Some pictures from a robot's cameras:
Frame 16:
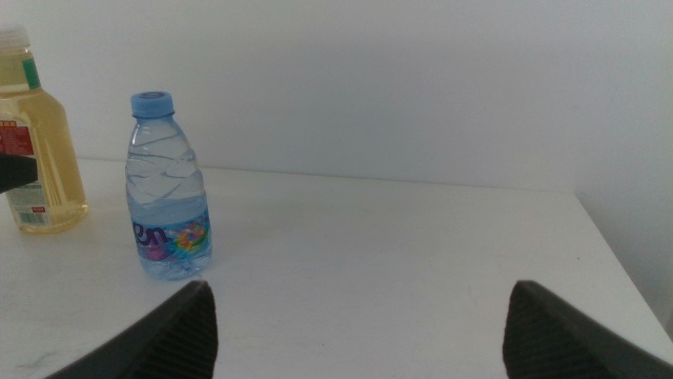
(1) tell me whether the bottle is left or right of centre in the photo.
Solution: left
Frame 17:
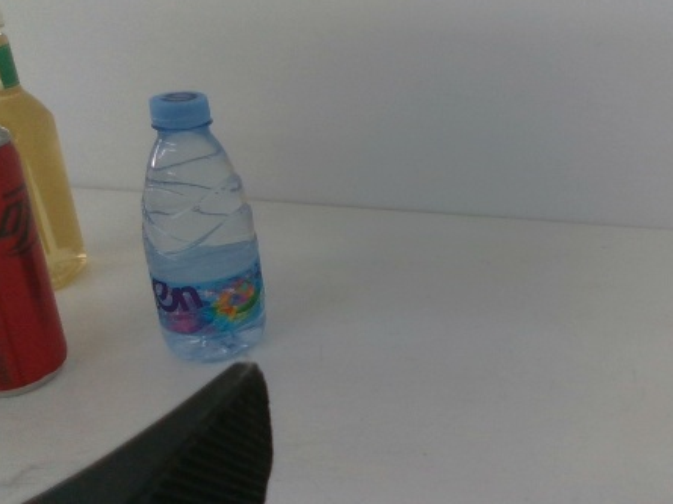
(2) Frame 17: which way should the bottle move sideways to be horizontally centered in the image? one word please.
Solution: right
